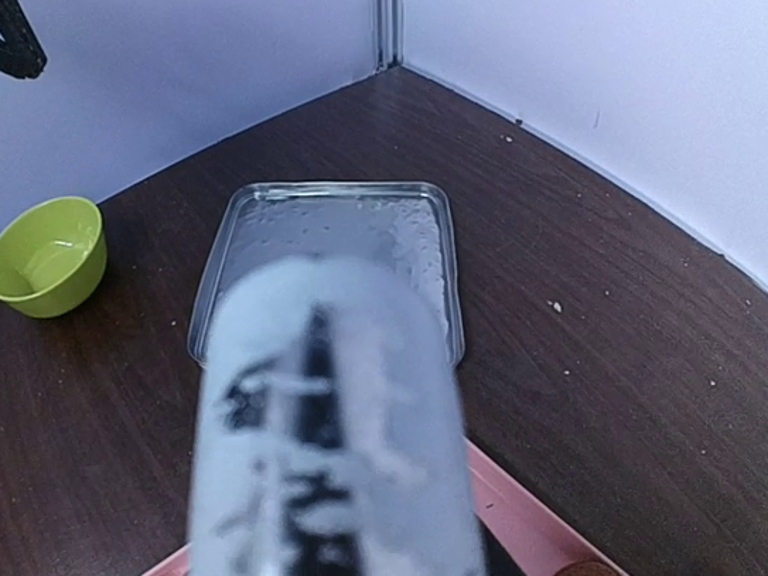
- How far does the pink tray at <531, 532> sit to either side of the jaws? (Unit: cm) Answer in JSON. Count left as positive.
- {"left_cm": -10}
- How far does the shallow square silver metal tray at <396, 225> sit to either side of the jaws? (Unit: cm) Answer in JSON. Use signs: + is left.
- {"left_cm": -4}
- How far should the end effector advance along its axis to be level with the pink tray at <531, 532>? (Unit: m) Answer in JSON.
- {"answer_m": 0.08}
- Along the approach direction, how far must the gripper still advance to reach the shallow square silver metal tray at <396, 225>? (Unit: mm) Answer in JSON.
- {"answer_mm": 305}
